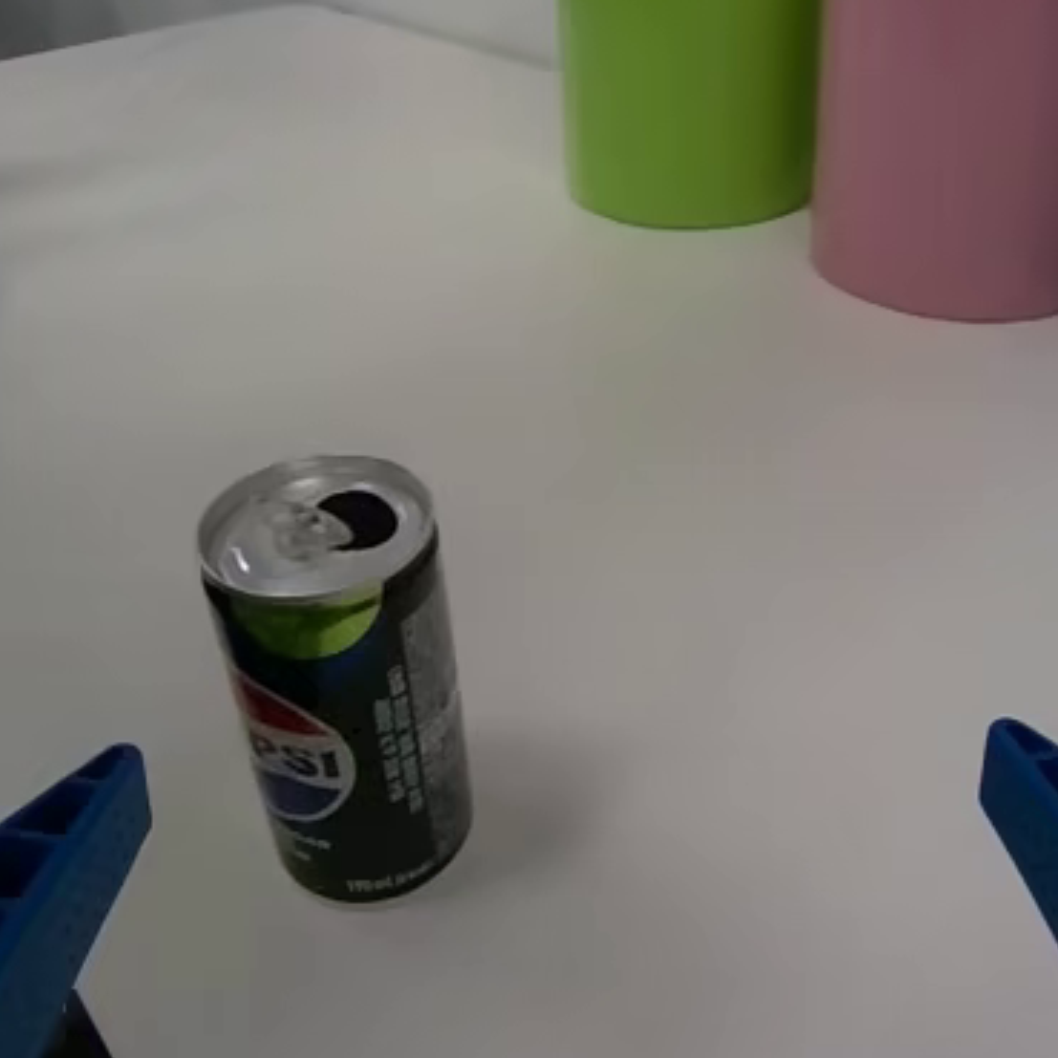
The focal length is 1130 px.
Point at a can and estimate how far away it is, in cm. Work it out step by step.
Position in the image: (334, 678)
Endpoints: (237, 694), (453, 664)
Size in the image = sqrt((453 - 237)^2 + (694 - 664)^2) = 218 px
Physical size ≈ 4.9 cm
Depth = focal length * physical size / size in the image = 1130 * 4.9 / 218 = 25.4 cm
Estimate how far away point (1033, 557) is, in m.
0.385
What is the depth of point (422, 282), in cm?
58.8
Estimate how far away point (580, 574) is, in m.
0.388
